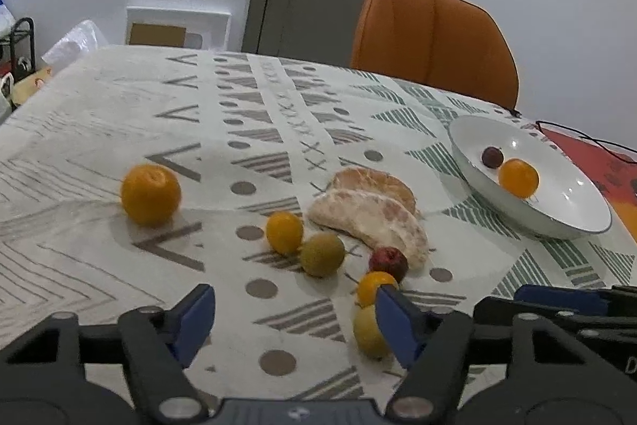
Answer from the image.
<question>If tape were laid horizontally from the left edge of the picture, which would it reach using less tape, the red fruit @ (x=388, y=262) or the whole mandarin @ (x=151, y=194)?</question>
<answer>The whole mandarin.</answer>
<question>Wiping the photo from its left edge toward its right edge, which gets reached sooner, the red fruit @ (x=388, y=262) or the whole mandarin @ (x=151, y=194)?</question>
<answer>The whole mandarin.</answer>
